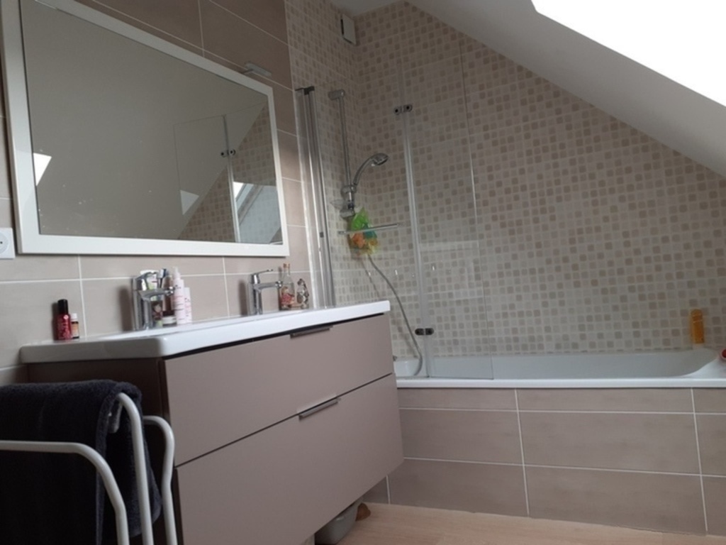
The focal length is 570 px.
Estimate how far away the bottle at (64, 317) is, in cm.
148.0
